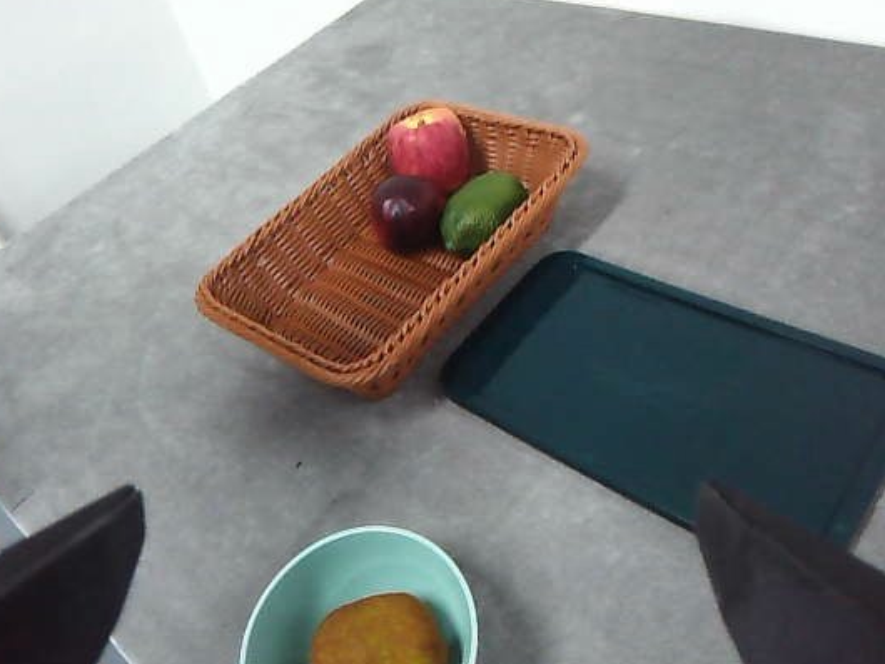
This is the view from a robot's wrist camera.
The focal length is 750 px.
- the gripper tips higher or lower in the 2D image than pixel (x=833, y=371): Lower
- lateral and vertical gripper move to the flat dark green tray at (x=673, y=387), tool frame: Right by 16.3 centimetres, down by 14.0 centimetres
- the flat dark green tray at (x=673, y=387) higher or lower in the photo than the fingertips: Higher
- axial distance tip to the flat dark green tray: 33.4 centimetres
